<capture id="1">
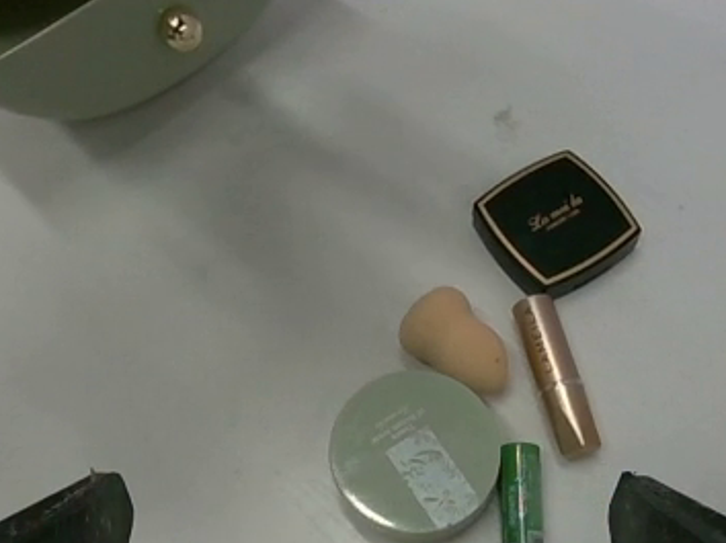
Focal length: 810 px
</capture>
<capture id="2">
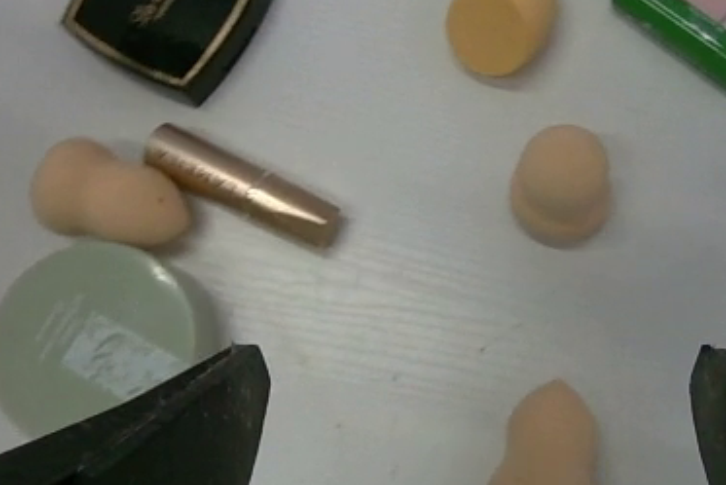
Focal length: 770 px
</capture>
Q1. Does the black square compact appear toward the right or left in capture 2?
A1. left

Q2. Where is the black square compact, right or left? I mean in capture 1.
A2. right

